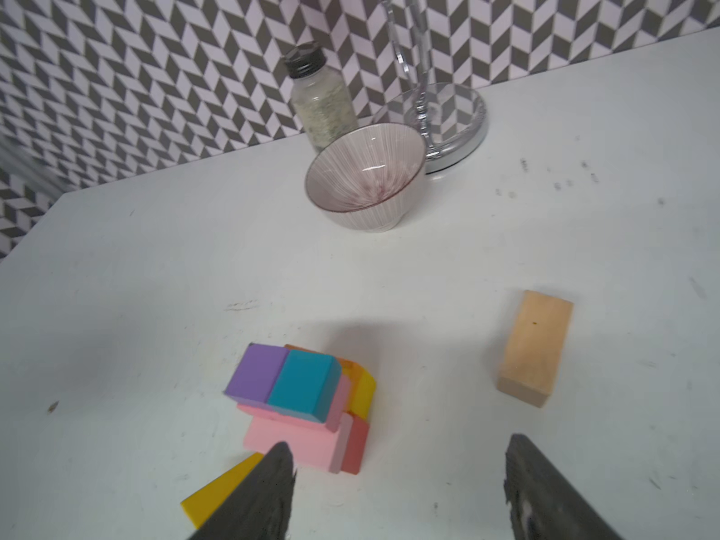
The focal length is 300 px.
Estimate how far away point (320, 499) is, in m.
0.192
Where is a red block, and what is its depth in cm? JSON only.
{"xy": [351, 465], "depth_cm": 18.3}
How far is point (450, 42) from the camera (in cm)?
38.9
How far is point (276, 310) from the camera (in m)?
0.286
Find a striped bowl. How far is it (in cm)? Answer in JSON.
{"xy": [366, 174], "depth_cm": 31.6}
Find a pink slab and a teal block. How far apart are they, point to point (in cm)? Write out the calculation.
Pink slab: pixel (318, 446), depth ~ 16.4 cm
Teal block: pixel (302, 393), depth ~ 15.1 cm
Difference across the image ~ 3.1 cm
Depth difference = 16.4 - 15.1 = 1.3 cm
Straight-line distance = sqrt(difference across the image**2 + depth difference**2) = sqrt(3.1**2 + 1.3**2) = 3.4 cm
